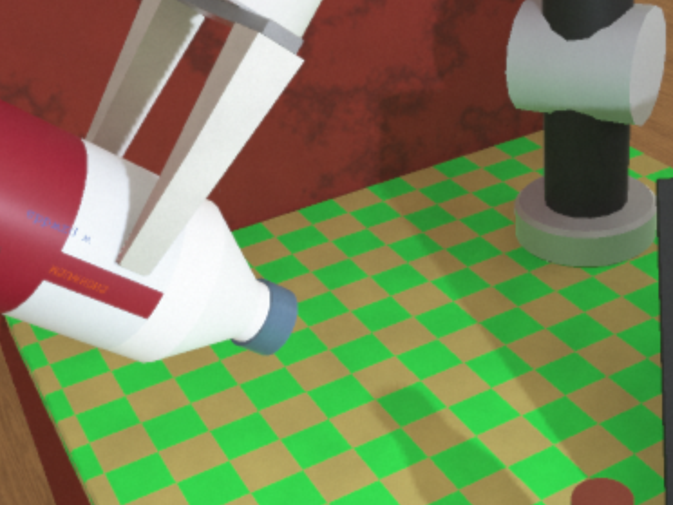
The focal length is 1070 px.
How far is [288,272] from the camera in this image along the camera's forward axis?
0.92 metres

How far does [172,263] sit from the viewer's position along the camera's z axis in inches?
15.30

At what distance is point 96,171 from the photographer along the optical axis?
14.91 inches

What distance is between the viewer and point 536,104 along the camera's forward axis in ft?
2.76

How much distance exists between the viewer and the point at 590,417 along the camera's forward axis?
0.71m

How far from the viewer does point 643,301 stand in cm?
82.1

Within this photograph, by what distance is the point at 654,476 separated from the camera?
25.77 inches

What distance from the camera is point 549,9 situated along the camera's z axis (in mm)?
804
